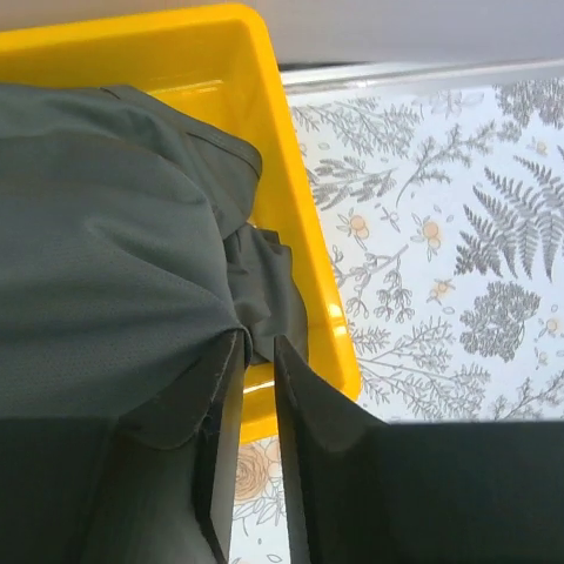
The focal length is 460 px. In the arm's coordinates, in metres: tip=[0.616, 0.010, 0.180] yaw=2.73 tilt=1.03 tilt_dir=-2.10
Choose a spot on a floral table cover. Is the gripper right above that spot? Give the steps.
Floral table cover: at (482, 210)
Spot straight below the gripper: (212, 347)
Gap right in the picture ≈ 0.205 m
Gap up in the picture ≈ 0.106 m
Picture right, in the arm's axes = (cos(yaw), sin(yaw)) = (cos(2.73), sin(2.73)) = (-0.916, 0.400)
Picture up, in the arm's axes = (-sin(yaw), cos(yaw)) = (-0.400, -0.916)
Move = gap right · picture right + gap up · picture up = 0.205 · (-0.916, 0.400) + 0.106 · (-0.400, -0.916) = (-0.230, -0.015) m
New position = tip + move = (0.616, 0.010) + (-0.230, -0.015) = (0.386, -0.005) m
Length of the move = √((-0.230)² + (-0.015)²) = 0.230 m
Lined up (within 0.02 m)? 0.230 ≥ 0.02, so no
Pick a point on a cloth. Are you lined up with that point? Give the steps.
Cloth: at (76, 252)
Spot straight below the gripper: (212, 347)
Gap right in the picture ≈ -0.058 m
Gap up in the picture ≈ 0.029 m
Picture right, in the arm's axes = (cos(yaw), sin(yaw)) = (cos(2.73), sin(2.73)) = (-0.916, 0.400)
Picture up, in the arm's axes = (-sin(yaw), cos(yaw)) = (-0.400, -0.916)
Move = gap right · picture right + gap up · picture up = -0.058 · (-0.916, 0.400) + 0.029 · (-0.400, -0.916) = (0.042, -0.050) m
New position = tip + move = (0.616, 0.010) + (0.042, -0.050) = (0.658, -0.040) m
Length of the move = √(0.042² + (-0.050)²) = 0.065 m
Lined up (within 0.02 m)? 0.065 ≥ 0.02, so no
